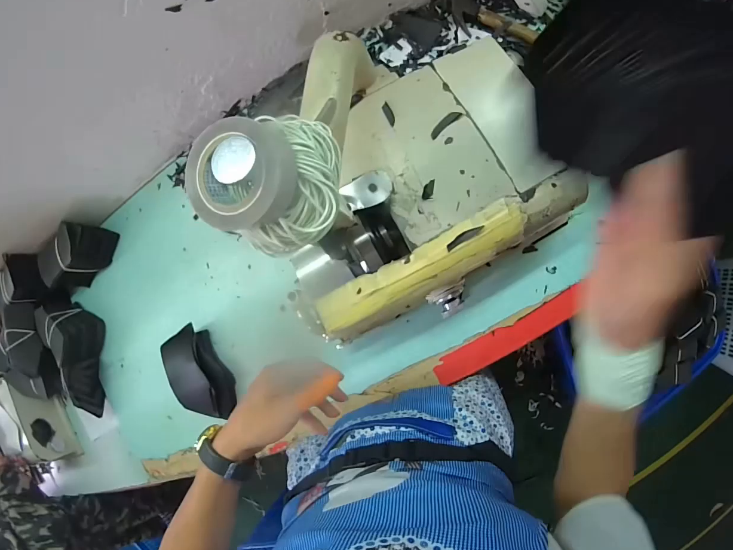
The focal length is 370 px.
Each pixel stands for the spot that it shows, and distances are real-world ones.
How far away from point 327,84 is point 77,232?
53.9 centimetres

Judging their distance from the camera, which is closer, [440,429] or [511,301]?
[440,429]

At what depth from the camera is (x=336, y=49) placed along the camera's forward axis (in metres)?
0.270

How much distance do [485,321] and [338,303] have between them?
0.764 feet

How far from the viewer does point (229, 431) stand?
1.010 feet

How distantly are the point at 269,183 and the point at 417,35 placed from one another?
50.3 centimetres

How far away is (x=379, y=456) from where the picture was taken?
352 mm

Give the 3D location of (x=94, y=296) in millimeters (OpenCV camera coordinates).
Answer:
(-568, 48, 621)

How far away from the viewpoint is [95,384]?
0.571 meters

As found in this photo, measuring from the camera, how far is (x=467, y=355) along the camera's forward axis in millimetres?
504

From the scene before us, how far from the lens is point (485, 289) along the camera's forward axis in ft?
1.649

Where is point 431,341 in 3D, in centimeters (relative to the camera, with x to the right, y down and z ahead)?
(9.4, 9.3, 51.4)

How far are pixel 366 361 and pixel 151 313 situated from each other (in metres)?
0.404

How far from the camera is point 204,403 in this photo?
514 mm

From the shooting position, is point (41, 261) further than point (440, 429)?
Yes

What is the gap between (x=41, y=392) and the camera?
549mm

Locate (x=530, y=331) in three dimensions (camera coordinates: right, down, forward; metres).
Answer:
(0.237, 0.079, 0.485)

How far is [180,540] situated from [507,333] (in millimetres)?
488

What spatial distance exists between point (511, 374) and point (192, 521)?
1193 millimetres

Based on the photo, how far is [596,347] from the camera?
200 mm
